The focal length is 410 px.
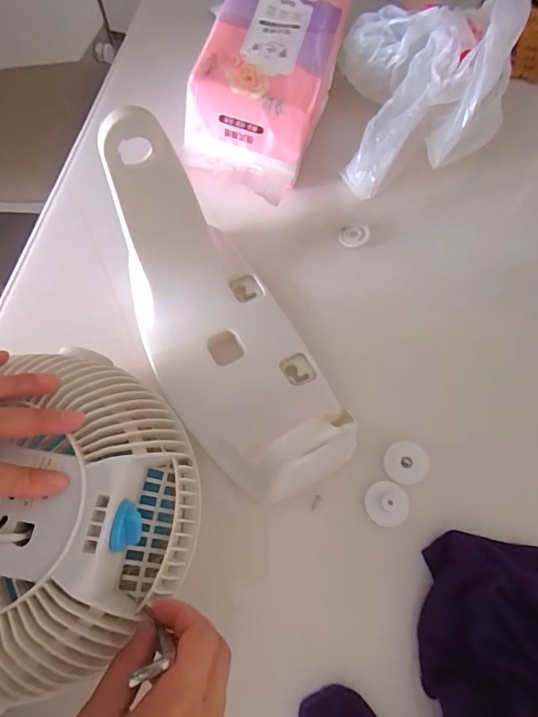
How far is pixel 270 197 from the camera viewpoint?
409 mm

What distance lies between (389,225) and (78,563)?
43.6 cm

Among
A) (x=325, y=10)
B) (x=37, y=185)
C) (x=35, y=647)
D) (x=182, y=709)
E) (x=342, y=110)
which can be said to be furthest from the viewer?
(x=37, y=185)

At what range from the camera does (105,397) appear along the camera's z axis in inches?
12.04

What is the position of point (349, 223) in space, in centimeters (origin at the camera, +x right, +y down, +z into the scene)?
(8.6, -14.7, 45.6)

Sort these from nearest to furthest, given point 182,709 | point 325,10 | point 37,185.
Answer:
point 182,709
point 325,10
point 37,185

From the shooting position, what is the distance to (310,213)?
18.40 inches

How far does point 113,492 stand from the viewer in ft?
0.736

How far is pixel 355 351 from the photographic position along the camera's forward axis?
454 mm

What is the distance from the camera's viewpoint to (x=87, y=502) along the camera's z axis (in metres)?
0.219

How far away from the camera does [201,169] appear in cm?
43.6

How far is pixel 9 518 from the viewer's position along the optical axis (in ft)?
0.700

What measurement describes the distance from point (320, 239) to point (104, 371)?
0.895ft

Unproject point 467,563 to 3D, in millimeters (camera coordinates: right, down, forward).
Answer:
(147, 152, 308)

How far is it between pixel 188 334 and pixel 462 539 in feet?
0.933

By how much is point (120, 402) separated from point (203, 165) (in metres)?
0.270

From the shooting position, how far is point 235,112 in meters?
0.417

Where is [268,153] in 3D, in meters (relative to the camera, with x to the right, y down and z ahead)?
(-0.002, -0.212, 0.432)

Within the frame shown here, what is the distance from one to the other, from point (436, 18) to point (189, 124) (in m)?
0.252

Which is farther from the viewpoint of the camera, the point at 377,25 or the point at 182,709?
the point at 377,25

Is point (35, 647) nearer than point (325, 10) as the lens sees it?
Yes

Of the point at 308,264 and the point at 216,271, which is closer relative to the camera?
the point at 216,271

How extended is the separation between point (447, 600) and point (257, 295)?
0.298 meters
